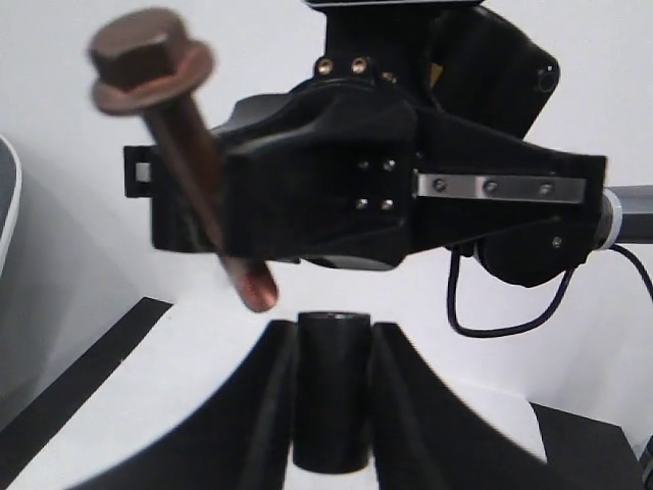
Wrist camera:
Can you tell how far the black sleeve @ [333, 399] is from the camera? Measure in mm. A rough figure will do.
103 mm.
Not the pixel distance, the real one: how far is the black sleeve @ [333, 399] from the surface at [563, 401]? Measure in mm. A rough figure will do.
777 mm.
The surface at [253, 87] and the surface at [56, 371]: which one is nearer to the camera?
The surface at [253, 87].
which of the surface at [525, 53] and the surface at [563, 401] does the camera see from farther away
The surface at [563, 401].
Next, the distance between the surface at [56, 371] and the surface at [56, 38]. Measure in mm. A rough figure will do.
561 mm.
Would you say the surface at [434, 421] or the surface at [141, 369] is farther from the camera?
The surface at [141, 369].
